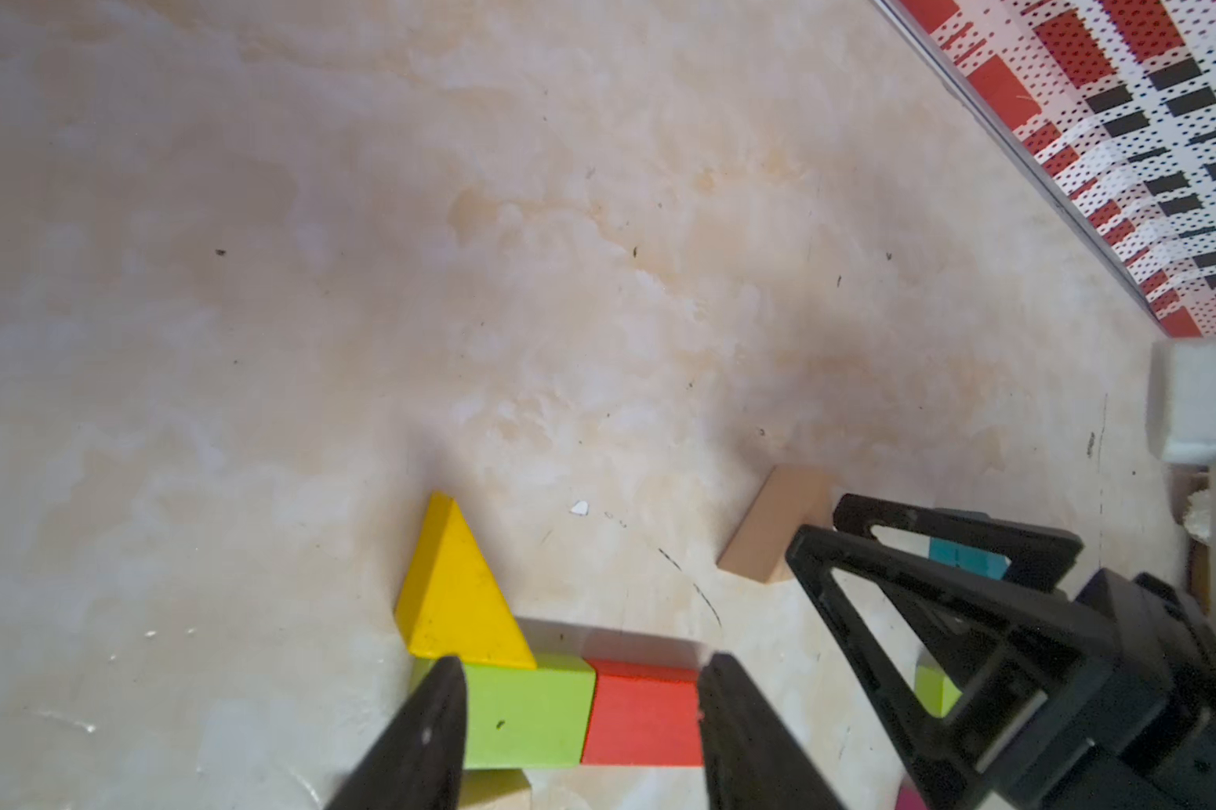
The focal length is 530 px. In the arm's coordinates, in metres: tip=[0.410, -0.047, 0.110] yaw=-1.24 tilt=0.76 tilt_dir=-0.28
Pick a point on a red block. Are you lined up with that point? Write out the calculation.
Red block: pixel (644, 717)
Going straight down, the gripper lands at: (471, 600)
Gap right in the picture: about 0.069 m
Gap up in the picture: about -0.050 m
Picture right, in the arm's axes = (cos(yaw), sin(yaw)) = (cos(-1.24), sin(-1.24)) = (0.325, -0.946)
Picture up, in the arm's axes = (-sin(yaw), cos(yaw)) = (0.946, 0.325)
Move = gap right * picture right + gap up * picture up = 0.069 * (0.325, -0.946) + (-0.050) * (0.946, 0.325) = (-0.025, -0.082) m
New position = tip + move = (0.410, -0.047) + (-0.025, -0.082) = (0.385, -0.129) m
Length of the move = sqrt((-0.025)^2 + (-0.082)^2) = 0.086 m
Lined up (within 0.02 m)? 0.086 >= 0.02, so no
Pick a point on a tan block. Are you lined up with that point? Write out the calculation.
Tan block: pixel (800, 492)
Going straight down, the gripper lands at: (471, 600)
Gap right in the picture: about 0.155 m
Gap up in the picture: about 0.024 m
Picture right, in the arm's axes = (cos(yaw), sin(yaw)) = (cos(-1.24), sin(-1.24)) = (0.325, -0.946)
Picture up, in the arm's axes = (-sin(yaw), cos(yaw)) = (0.946, 0.325)
Move = gap right * picture right + gap up * picture up = 0.155 * (0.325, -0.946) + 0.024 * (0.946, 0.325) = (0.073, -0.139) m
New position = tip + move = (0.410, -0.047) + (0.073, -0.139) = (0.483, -0.186) m
Length of the move = sqrt(0.073^2 + (-0.139)^2) = 0.157 m
Lined up (within 0.02 m)? 0.157 >= 0.02, so no
